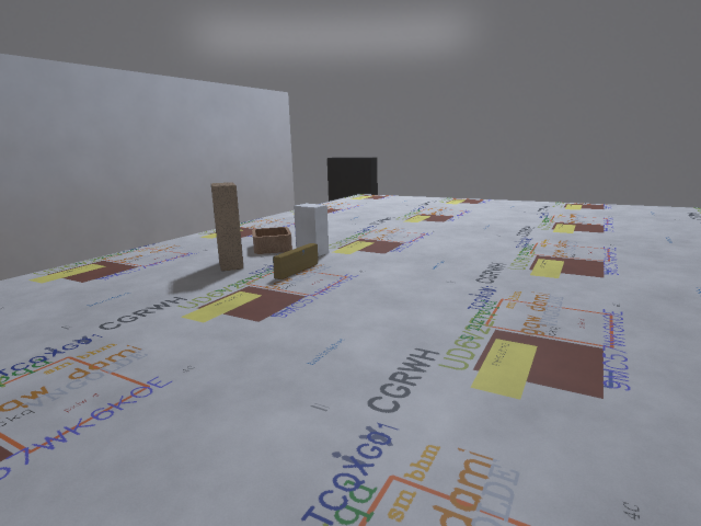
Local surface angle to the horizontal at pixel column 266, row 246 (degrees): 90
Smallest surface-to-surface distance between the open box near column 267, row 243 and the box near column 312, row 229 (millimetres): 21
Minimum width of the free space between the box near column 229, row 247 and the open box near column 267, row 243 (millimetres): 41
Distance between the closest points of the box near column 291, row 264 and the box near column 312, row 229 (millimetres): 31
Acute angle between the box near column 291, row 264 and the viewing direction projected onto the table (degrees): 30
